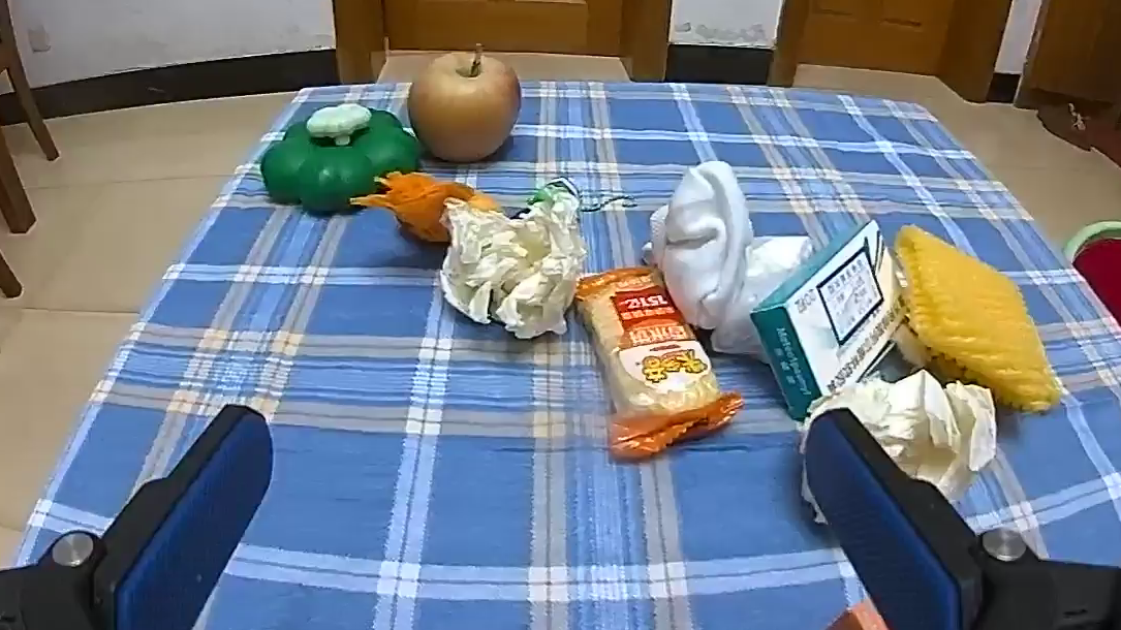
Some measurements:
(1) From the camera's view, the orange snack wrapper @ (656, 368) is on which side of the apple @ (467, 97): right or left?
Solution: right
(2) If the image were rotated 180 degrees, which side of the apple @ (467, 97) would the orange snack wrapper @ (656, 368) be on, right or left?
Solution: left
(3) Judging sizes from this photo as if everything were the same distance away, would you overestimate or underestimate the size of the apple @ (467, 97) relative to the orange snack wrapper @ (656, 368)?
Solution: underestimate
